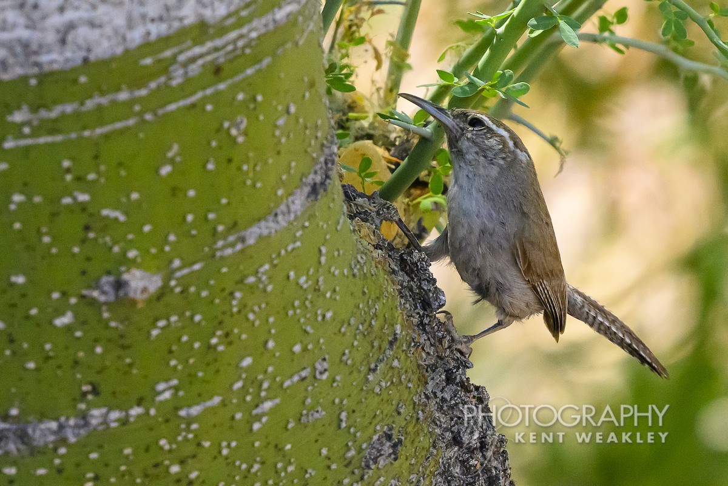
Set the gripper width for the small brown bird seen at 511,234: how wide is it in inches? Return JSON. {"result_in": 1.4}
Give an estimate of the overall length of the small brown bird seen at 511,234. Measure in inches. Return JSON. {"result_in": 4.9}
How far back from the lens is the small brown bird seen at 511,234 in inches? Return JSON. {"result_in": 13.4}
